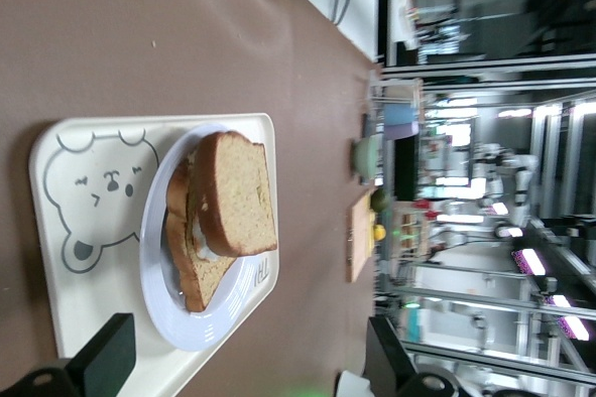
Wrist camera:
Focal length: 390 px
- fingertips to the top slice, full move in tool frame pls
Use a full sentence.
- The three-part move needed to put the fingertips on the top slice is 2.7 centimetres to the left, 5.8 centimetres up and 16.4 centimetres forward.
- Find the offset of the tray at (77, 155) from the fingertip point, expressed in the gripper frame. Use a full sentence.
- For the jaws to reach the tray at (77, 155), they need to travel 13.2 centimetres to the left, 7.5 centimetres up and 11.9 centimetres forward.
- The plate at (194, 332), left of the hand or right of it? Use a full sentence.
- For alignment with the plate at (194, 332), the direction of travel is left.
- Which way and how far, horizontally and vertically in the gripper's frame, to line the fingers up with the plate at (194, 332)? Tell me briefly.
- Go 7.4 centimetres to the left and 10.5 centimetres down.
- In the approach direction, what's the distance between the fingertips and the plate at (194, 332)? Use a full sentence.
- The approach depth from the fingertips to the plate at (194, 332) is about 22.4 centimetres.
